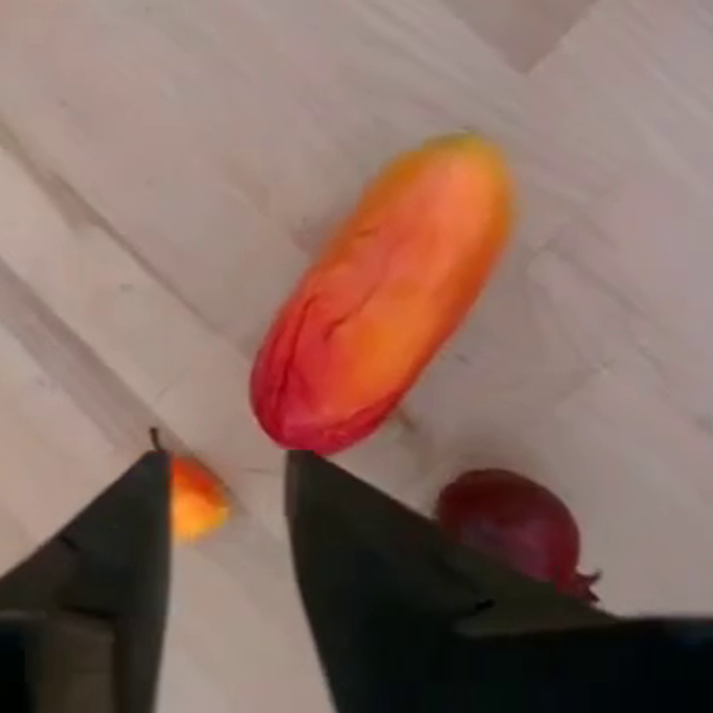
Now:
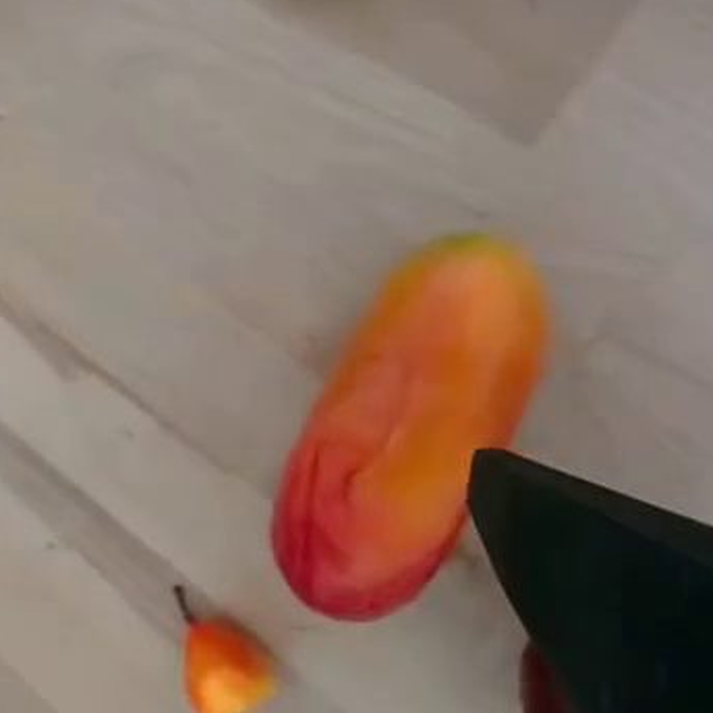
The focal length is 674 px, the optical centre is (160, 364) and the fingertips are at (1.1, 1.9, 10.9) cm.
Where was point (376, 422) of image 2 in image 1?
[358, 287]
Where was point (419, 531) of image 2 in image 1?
[379, 380]
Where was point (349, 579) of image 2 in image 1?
[315, 417]
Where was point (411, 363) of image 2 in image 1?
[395, 242]
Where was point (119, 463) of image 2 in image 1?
[115, 313]
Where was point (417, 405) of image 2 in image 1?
[395, 276]
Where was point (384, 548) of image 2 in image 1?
[349, 392]
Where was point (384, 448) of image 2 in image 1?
[360, 311]
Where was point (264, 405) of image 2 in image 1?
[254, 274]
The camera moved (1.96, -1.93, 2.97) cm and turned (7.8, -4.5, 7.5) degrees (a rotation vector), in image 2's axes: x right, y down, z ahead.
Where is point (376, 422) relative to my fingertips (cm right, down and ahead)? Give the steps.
Match in image 1: (358, 287)
Lens distortion: small
Corrected for the turn = (358, 287) rotated by (-7.8, 4.5, -7.5) degrees = (409, 349)
Disparity in y = 349 - 422 = -73 px
Pixels from centre = 349 - 364 = -15 px
Depth = (focal length * move down - pixels from centre * move ahead) / disparity = (674 * (-1.93) - (-15) * 2.97) / (-73) = (-1300.82 - (-44.55)) / (-73) = -1256.27 / (-73) = 17.2 cm
Right of the camera = (x - centre x) * depth / focal length = (376 - 160) * 17.2 / 674 = 5.5 cm
Down from the camera = (y - centre y) * depth / focal length = (422 - 364) * 17.2 / 674 = 1.5 cm
Offset = (right, down, depth) - fingertips = (5.5, 1.5, 17.2) - (1.1, 1.9, 10.9) = (4.4, -0.4, 6.3) cm
Between the fingers? no
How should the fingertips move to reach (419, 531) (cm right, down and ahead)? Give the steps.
Match in image 1: (379, 380)
Lens distortion: small
Corrected for the turn = (379, 380) rotated by (-7.8, 4.5, -7.5) degrees = (448, 441)
Disparity in y = 441 - 531 = -90 px
Pixels from centre = 441 - 364 = 77 px
Depth = (focal length * move down - pixels from centre * move ahead) / disparity = (674 * (-1.93) - 77 * 2.97) / (-90) = (-1300.82 - 228.69) / (-90) = -1529.51 / (-90) = 17.0 cm
Right of the camera = (x - centre x) * depth / focal length = (419 - 160) * 17.0 / 674 = 6.5 cm
Down from the camera = (y - centre y) * depth / focal length = (531 - 364) * 17.0 / 674 = 4.2 cm
Offset = (right, down, depth) - fingertips = (6.5, 4.2, 17.0) - (1.1, 1.9, 10.9) = (5.4, 2.3, 6.1) cm
Between the fingers? no
